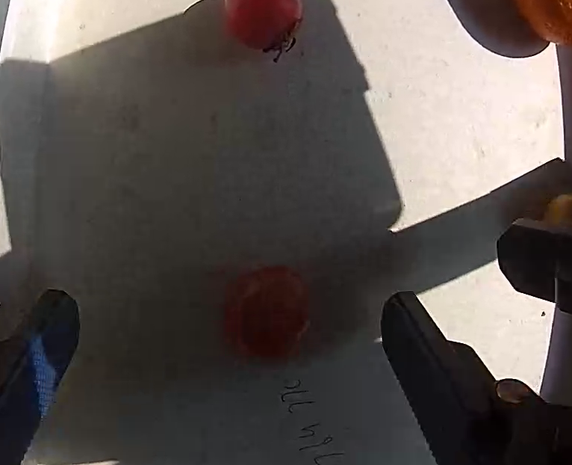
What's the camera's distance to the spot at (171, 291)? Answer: 13.1 centimetres
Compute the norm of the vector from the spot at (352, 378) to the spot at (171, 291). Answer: 6.1 centimetres
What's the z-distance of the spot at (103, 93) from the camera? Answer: 12.6 centimetres
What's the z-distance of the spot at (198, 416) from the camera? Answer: 13.4 centimetres
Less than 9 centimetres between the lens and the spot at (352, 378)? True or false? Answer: False
